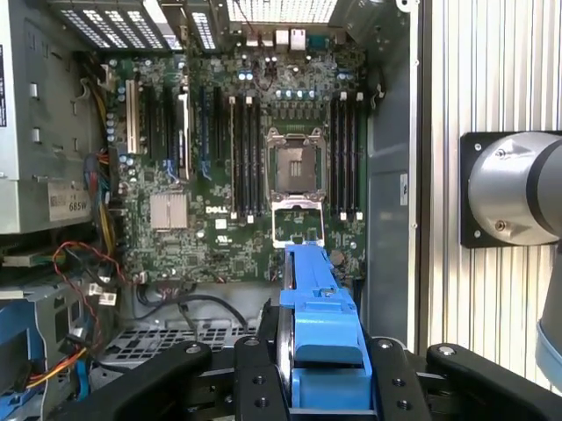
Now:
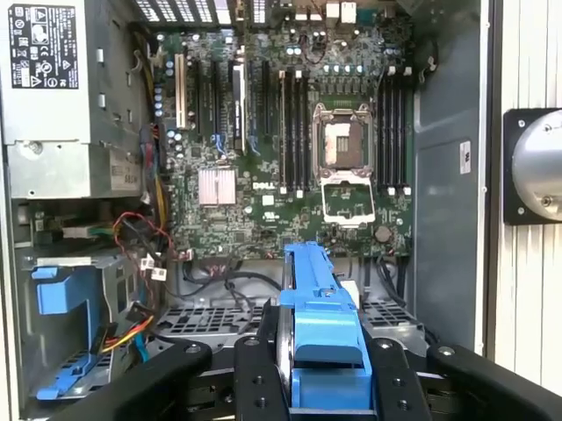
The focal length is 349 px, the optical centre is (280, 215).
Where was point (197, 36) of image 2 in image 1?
[149, 61]
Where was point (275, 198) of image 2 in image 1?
[227, 222]
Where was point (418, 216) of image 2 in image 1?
[371, 240]
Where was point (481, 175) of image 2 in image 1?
[412, 211]
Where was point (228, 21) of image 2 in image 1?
[179, 47]
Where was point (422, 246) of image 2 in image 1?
[375, 270]
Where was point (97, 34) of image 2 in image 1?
[30, 70]
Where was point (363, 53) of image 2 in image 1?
[317, 77]
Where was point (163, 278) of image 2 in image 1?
[113, 303]
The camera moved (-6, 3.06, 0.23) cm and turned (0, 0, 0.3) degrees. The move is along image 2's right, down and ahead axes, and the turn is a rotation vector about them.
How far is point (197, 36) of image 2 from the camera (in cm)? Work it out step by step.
In image 1: (149, 61)
Lens distortion: small
With the camera's turn undone = (149, 61) rotated by (0, 0, -0.3) degrees = (148, 62)
Parallax in x = 148 - 197 = -49 px
Pixels from centre = 148 - 280 = -132 px
Depth = (focal length × move right - pixels from centre × move ahead) / parallax = (349 × (-6) - (-132) × 0.23) / (-49) = (-2094 - (-30.36)) / (-49) = -2063.64 / (-49) = 42.1 cm
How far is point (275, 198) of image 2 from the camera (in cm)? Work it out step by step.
In image 1: (227, 222)
Lens distortion: small
With the camera's turn undone = (227, 222) rotated by (0, 0, -0.3) degrees = (227, 222)
Parallax in x = 227 - 275 = -48 px
Pixels from centre = 227 - 280 = -53 px
Depth = (focal length × move right - pixels from centre × move ahead) / parallax = (349 × (-6) - (-53) × 0.23) / (-48) = (-2094 - (-12.19)) / (-48) = -2081.81 / (-48) = 43.4 cm
